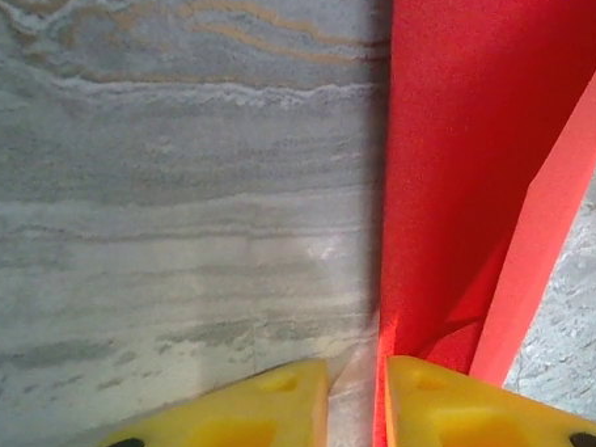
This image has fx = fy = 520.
1. Estimate the true distance between the paper plane near column 498, row 71 and the surface at column 271, row 226.
53 mm
2. depth of the paper plane near column 498, row 71
93 mm
3. the depth at the surface at column 347, row 12?
76 mm
4. Does the surface at column 586, row 337 appear deeper in the image than the surface at column 271, row 226? (Y/N)
Y
5. Say the depth of the surface at column 180, row 185.
73 mm
6. Compute the depth of the surface at column 559, row 139 in camera coordinates.
108 mm
7. In this photo, does the surface at column 540, row 371 lie less than 200 mm from the point the shot was taken from? (Y/N)
Y
